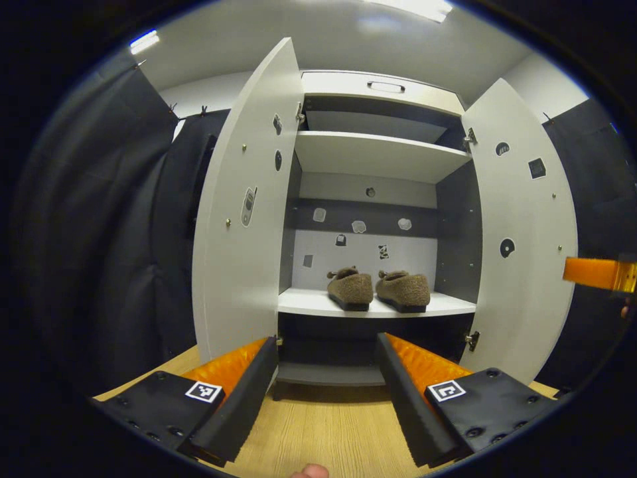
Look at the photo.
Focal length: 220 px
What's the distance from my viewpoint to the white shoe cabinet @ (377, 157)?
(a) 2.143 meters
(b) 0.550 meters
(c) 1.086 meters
b
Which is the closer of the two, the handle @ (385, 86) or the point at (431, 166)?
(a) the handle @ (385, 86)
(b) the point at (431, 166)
a
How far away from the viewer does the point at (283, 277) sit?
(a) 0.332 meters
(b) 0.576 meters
b
